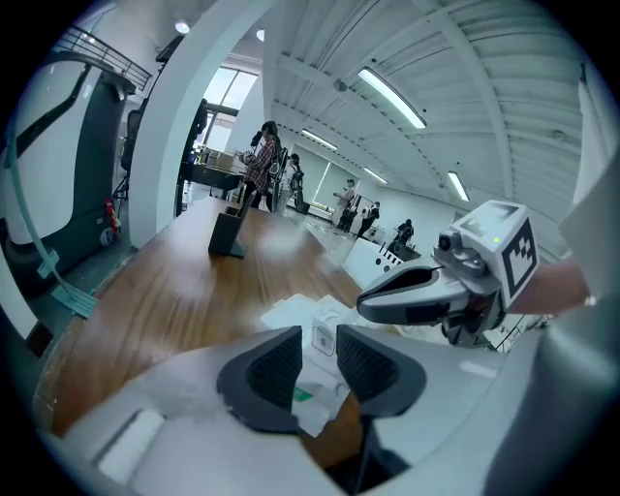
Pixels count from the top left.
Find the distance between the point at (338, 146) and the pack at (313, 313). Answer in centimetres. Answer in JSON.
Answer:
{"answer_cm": 529.1}
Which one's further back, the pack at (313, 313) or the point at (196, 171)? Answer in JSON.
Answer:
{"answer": "point at (196, 171)"}
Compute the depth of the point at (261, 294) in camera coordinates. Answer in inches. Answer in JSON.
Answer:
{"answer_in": 10.7}
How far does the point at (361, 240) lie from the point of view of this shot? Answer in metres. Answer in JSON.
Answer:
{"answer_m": 2.516}
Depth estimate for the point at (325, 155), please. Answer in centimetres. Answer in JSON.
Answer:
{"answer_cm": 474.3}
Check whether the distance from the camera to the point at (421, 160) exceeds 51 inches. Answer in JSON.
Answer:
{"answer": true}
